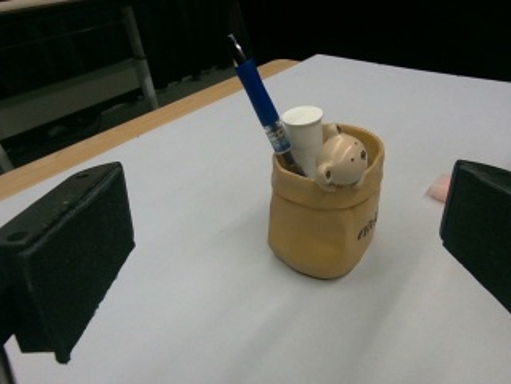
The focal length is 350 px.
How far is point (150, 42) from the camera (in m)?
2.21
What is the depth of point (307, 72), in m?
0.58
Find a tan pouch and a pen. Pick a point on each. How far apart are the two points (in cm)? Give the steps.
Tan pouch: pixel (321, 221), depth ≈ 21.0 cm
Pen: pixel (246, 68), depth ≈ 19.3 cm
Offset in the image plane ≈ 9.8 cm
Depth offset = 21.0 - 19.3 = 1.7 cm
Total distance = √(offset in the image plane² + depth offset²) = √(9.8² + 1.7²) = 9.9 cm
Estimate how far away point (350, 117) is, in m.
0.44
